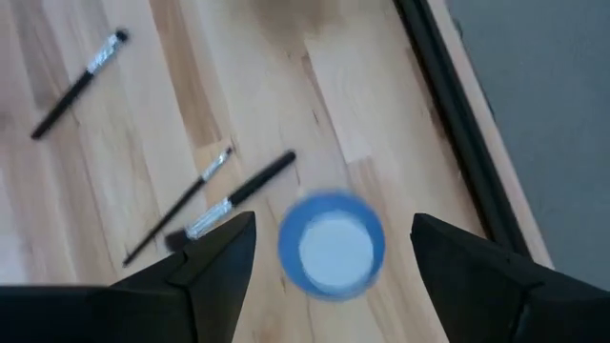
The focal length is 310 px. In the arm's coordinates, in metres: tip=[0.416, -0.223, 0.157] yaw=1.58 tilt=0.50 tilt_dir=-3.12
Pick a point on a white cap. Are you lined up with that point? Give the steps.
White cap: at (332, 250)
Spot straight below the gripper: (334, 225)
Error right in the image ≈ -0.001 m
Error up in the image ≈ -0.009 m
Image right, in the arm's axes = (cos(yaw), sin(yaw)) = (cos(1.58), sin(1.58)) = (-0.009, 1.000)
Image up, in the arm's axes = (-sin(yaw), cos(yaw)) = (-1.000, -0.009)
Move = error right × image right + error up × image up = -0.001 × (-0.009, 1.000) + (-0.009) × (-1.000, -0.009) = (0.009, -0.001) m
Goal = tip + move = (0.416, -0.223) + (0.009, -0.001) = (0.425, -0.224) m
Length of the move = √(0.009² + (-0.001)²) = 0.009 m
Lined up (within 0.02 m)? 0.009 < 0.02, so yes
